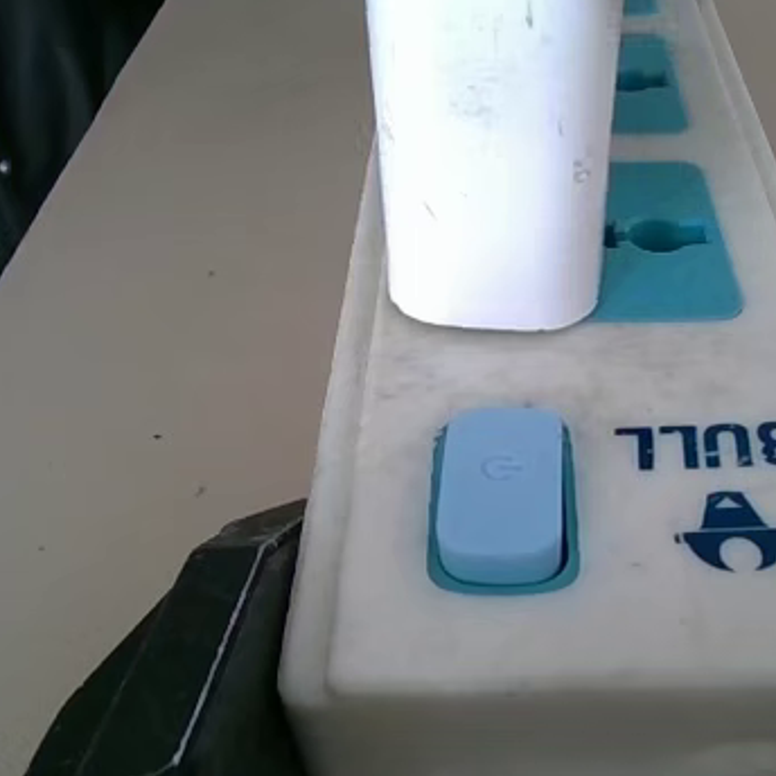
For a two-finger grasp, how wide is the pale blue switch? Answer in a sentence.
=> A grasp on the pale blue switch requires a jaw opening of about 1.2 centimeters.
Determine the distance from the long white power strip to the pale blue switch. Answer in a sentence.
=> The distance separating the long white power strip and the pale blue switch is roughly 1.2 centimeters.
